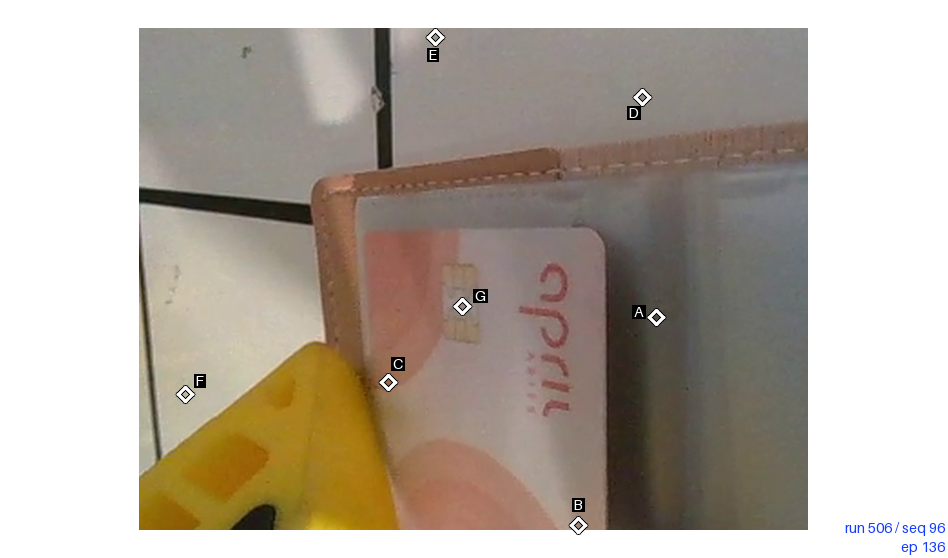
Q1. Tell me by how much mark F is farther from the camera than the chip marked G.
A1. 8.8 centimetres

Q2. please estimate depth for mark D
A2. 9.0 centimetres

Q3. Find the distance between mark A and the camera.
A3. 8.5 centimetres

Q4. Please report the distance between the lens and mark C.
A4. 11.7 centimetres

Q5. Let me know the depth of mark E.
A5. 11.3 centimetres

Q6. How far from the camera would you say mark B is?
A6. 9.0 centimetres

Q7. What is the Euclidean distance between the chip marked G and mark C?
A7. 2.4 centimetres

